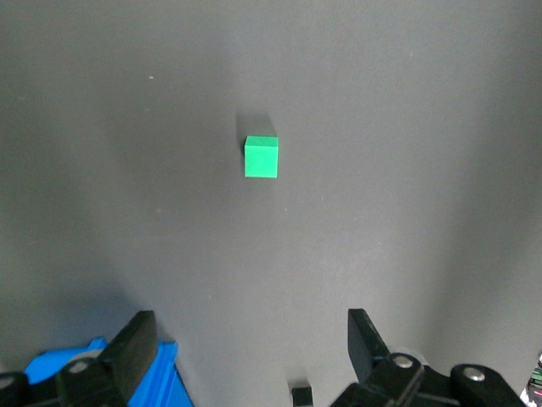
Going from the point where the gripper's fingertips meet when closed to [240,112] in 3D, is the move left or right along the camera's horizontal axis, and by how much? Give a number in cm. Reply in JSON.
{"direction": "left", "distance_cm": 2.6}

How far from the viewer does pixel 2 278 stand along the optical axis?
0.468 meters

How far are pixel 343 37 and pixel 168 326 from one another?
46.5cm

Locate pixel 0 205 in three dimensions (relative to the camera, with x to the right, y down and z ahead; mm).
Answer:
(-343, -2, 409)

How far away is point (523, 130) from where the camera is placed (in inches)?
14.10

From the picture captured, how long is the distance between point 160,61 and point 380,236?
329 mm

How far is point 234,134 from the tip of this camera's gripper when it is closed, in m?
0.247

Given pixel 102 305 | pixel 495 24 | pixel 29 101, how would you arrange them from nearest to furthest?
pixel 495 24 < pixel 29 101 < pixel 102 305

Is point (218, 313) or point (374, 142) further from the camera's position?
point (218, 313)

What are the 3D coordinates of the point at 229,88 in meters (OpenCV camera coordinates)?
(-0.046, -0.123, 0.339)

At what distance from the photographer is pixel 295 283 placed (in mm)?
469

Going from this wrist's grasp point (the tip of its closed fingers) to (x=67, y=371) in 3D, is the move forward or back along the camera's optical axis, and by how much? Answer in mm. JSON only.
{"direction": "back", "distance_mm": 61}

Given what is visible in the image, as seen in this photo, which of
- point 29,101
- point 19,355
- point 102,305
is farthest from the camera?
point 19,355

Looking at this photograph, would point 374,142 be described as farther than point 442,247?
No

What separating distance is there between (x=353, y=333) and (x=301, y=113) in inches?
10.31

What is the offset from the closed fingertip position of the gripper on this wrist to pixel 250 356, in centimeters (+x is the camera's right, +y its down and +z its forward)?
(-2.9, 18.9, 38.6)

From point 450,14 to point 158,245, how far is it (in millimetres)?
416

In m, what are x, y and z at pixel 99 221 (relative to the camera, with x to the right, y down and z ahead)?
(-0.224, 0.019, 0.420)

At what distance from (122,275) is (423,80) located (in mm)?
451

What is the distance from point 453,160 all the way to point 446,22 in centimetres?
14.6

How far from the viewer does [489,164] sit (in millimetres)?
378

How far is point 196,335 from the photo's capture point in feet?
1.720

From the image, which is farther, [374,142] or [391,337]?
[391,337]

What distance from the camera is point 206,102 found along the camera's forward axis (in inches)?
13.64

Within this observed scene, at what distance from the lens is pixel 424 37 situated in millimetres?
314

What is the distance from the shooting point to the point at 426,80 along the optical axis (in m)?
0.333

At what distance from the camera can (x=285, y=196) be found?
0.401 meters
